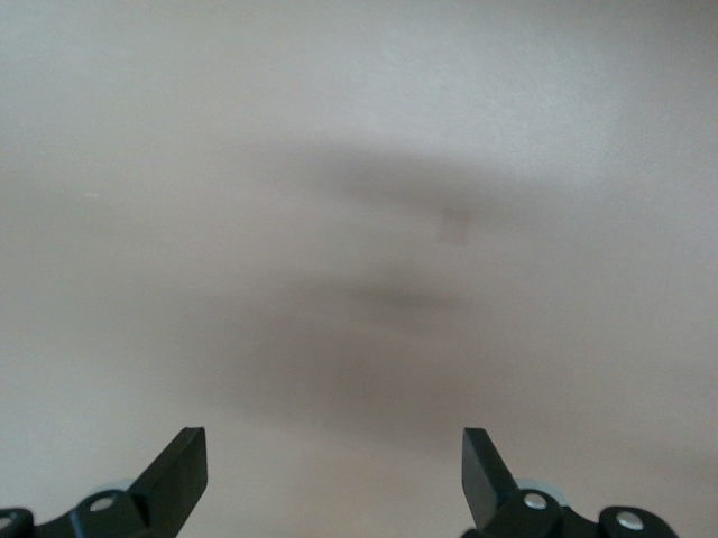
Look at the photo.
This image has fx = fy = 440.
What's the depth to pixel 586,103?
30.5 cm.
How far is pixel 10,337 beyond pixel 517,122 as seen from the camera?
15.2 cm.
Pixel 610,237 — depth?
33.1 cm.
